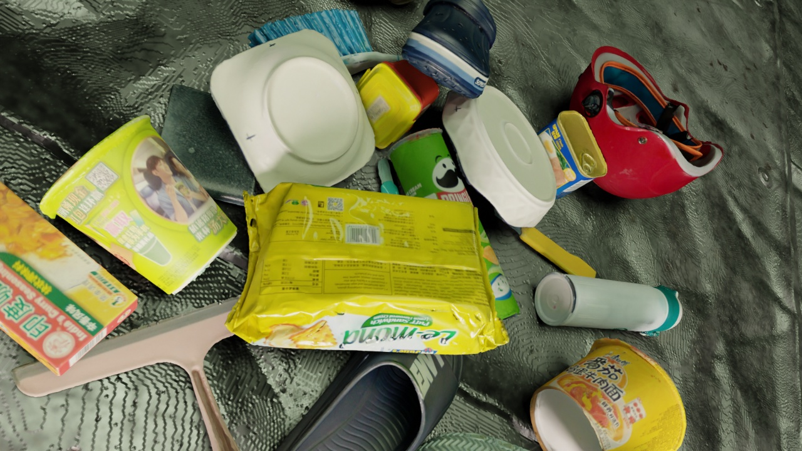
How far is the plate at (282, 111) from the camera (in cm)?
60.2
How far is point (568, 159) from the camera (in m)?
0.782
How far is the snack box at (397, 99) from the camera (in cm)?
68.5
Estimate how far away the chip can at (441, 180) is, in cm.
66.3
